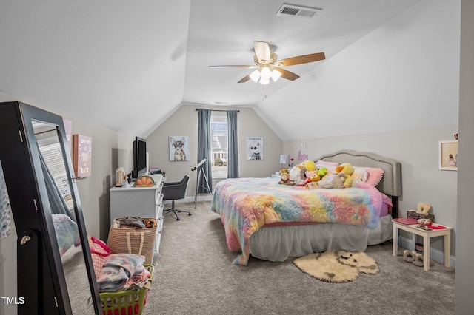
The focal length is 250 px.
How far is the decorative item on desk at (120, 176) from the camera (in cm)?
306.6
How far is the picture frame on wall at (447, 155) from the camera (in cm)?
273.6
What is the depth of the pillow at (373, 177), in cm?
351.0
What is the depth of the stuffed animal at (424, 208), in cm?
295.6
